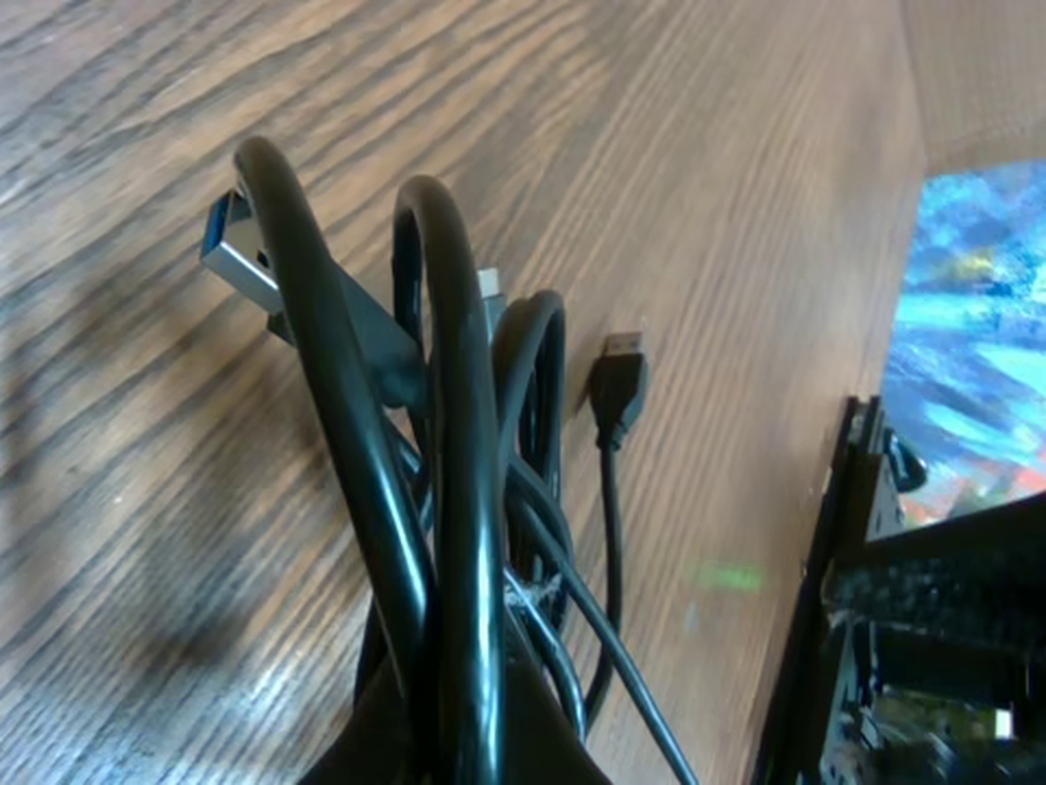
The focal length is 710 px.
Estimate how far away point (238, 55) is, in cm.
14.5
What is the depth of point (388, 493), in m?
0.069
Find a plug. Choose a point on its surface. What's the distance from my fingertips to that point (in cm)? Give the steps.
Where the fingertips would meet: pixel (465, 644), depth ≈ 9.5 cm
Plug: pixel (617, 378), depth ≈ 23.8 cm
Forward = object depth − fingertip depth = 23.8 − 9.5 = 14.3 cm
Right of the fingertips ≈ 5.0 cm
Down from the fingertips ≈ -3.9 cm
Total distance = √(forward² + right² + down²) = √(14.3² + 5.0² + (-3.9)²) = 15.6 cm
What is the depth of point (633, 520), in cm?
26.0
